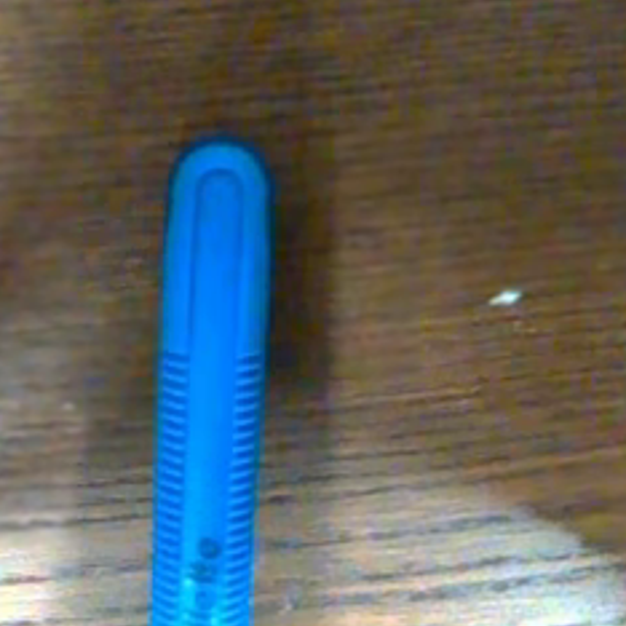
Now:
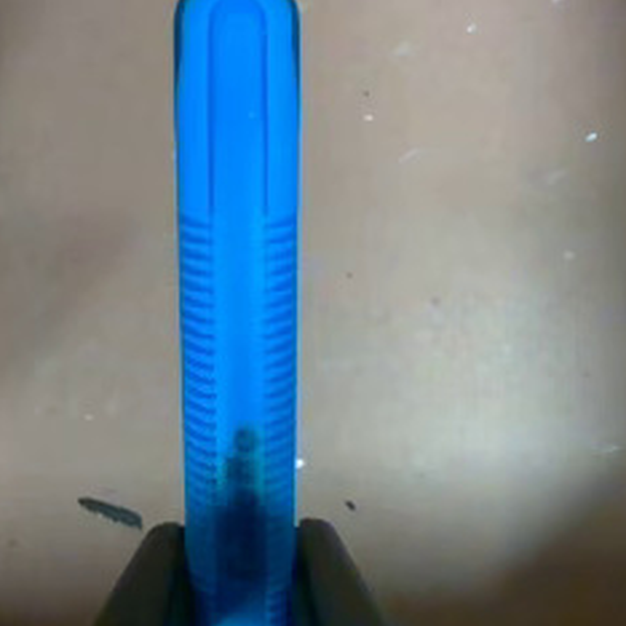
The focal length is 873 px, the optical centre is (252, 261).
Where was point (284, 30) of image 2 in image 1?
moved
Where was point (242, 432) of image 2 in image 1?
moved
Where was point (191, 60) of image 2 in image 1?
moved
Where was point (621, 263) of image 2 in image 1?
out of view
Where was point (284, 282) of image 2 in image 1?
moved
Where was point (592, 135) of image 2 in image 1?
out of view
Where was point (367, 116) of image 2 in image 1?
out of view
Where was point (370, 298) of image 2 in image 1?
out of view
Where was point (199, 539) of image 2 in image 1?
on the gripper
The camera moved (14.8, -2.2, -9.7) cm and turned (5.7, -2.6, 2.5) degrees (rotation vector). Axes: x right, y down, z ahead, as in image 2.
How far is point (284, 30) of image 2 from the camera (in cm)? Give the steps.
Same point in image 1: it moved, so can't triangulate
Depth by eye ≈ 7.1 cm
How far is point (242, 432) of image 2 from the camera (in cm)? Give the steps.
Same point in image 1: it moved, so can't triangulate
Depth by eye ≈ 7.7 cm
